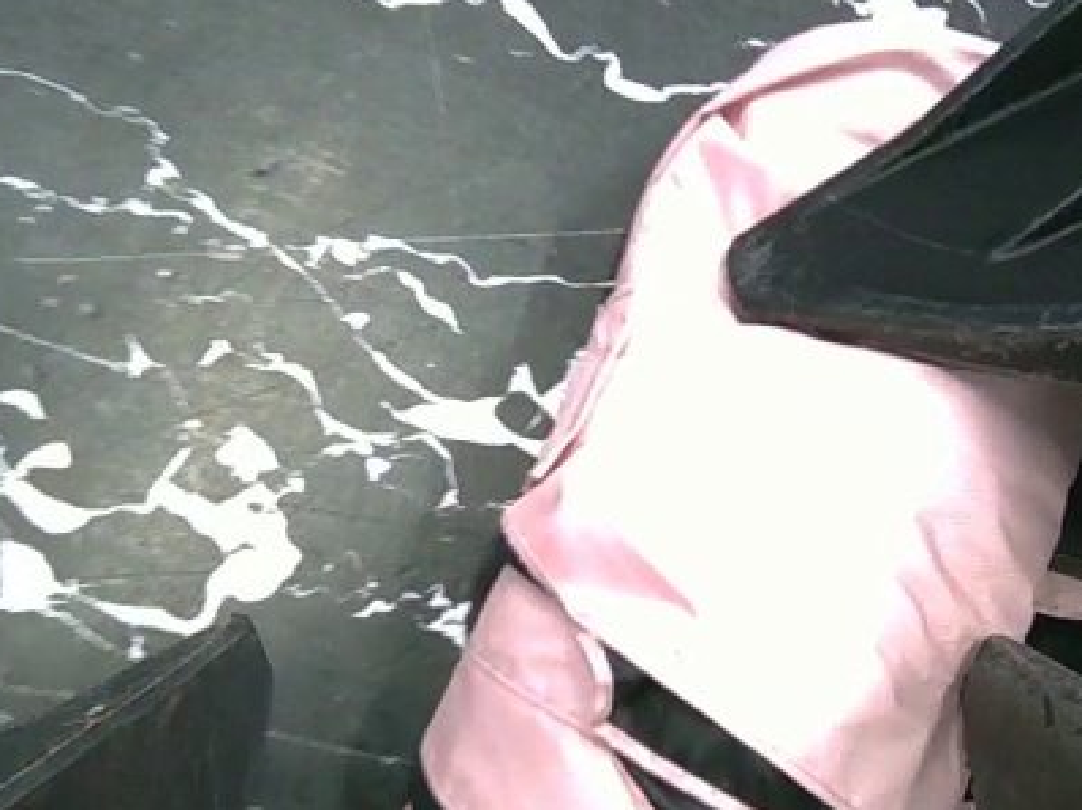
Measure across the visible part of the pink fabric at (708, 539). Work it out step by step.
Real span ≈ 5.9 cm
Edges: (534, 474), (980, 641)
Apparent span = √((980 − 534)² + (641 − 474)²) = 476 px
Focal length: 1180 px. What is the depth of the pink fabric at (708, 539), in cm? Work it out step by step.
Depth = focal length × real span ÷ apparent span = 1180 × 5.9 ÷ 476 = 14.6 cm
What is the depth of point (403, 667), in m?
0.173
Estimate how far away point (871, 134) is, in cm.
15.8
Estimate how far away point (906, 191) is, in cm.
14.3
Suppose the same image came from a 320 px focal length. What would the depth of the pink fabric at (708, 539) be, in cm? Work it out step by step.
Depth = focal length × real span ÷ apparent span = 320 × 5.9 ÷ 476 = 4.0 cm
